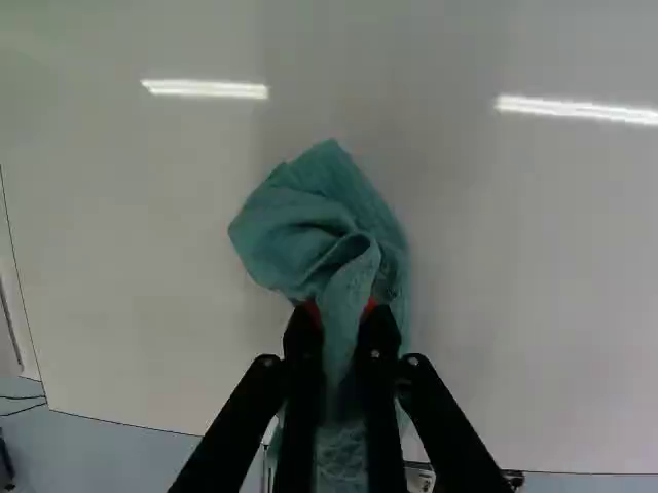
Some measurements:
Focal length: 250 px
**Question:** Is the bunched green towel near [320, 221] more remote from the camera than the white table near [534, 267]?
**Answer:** no

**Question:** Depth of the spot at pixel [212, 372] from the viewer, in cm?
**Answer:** 24.6 centimetres

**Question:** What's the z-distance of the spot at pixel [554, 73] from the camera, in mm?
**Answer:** 172 millimetres

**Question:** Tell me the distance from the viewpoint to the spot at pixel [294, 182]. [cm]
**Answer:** 17.8 centimetres

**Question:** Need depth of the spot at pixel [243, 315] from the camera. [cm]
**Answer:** 23.1 centimetres

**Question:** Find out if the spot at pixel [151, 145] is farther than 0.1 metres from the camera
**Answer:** yes

